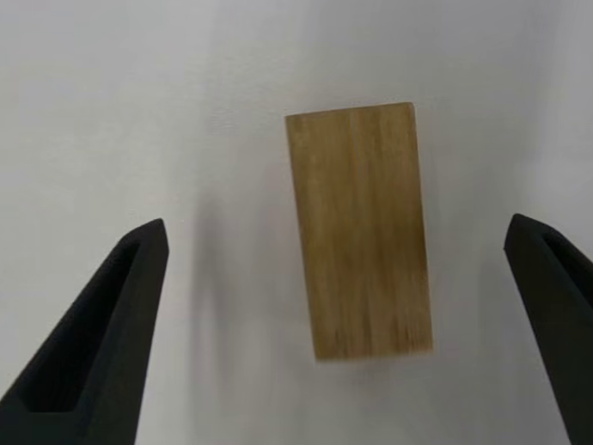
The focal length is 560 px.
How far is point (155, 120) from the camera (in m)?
0.150
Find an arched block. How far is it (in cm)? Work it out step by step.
Position in the image: (359, 231)
Edge pixels: (349, 108), (377, 357)
Size in pixels = sqrt((377 - 349)^2 + (357 - 108)^2) = 251 px
Physical size: about 5.6 cm
Distance from the camera = focal length * physical size / size in pixels = 560 * 5.6 / 251 = 12.5 cm
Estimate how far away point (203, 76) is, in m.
0.148
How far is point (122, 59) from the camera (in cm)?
14.7
